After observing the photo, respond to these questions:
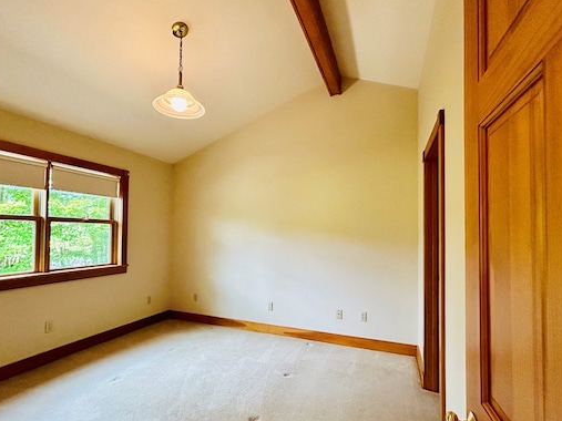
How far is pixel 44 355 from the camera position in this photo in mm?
2693

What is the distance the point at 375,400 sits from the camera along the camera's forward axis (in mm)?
2265

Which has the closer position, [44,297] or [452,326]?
[452,326]

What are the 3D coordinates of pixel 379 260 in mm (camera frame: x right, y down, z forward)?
(1151, 601, 3341)

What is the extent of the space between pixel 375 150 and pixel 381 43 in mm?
1128

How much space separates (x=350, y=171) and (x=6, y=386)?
3967 mm

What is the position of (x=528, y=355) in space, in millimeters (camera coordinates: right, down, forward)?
(441, 260, 505)

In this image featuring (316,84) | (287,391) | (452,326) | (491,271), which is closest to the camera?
(491,271)

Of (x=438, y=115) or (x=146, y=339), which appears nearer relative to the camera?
(x=438, y=115)

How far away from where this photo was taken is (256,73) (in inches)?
122

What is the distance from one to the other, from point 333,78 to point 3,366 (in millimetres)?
4209

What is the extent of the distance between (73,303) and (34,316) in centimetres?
38

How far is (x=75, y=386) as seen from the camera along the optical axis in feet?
7.66

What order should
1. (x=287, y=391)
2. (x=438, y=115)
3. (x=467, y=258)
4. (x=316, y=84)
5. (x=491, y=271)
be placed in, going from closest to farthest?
(x=491, y=271), (x=467, y=258), (x=438, y=115), (x=287, y=391), (x=316, y=84)

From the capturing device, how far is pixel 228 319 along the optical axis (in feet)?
13.1

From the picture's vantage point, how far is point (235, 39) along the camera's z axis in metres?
2.57

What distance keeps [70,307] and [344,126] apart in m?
3.76

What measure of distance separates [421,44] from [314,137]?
151 centimetres

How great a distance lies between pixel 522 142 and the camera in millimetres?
554

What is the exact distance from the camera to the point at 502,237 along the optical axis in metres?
0.62

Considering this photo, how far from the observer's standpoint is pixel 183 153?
427 centimetres

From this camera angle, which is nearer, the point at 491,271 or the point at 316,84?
the point at 491,271

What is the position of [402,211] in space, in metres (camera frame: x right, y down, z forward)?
(1.39, 0.02, 3.30)
